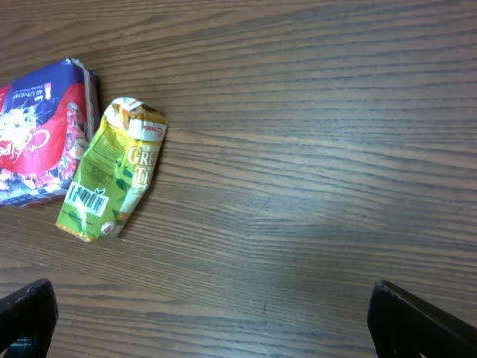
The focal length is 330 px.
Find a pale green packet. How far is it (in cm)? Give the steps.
Location: (112, 178)
Endpoints: (81, 238), (147, 106)
Size in pixels = √((147 - 81)² + (238 - 106)²) = 148 px
Physical size ≈ 13.1 cm
Distance from the camera = focal length × physical size / size in pixels = 330 × 13.1 / 148 = 29.2 cm
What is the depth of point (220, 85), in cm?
31.2
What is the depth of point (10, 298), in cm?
7.8
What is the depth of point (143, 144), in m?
0.294
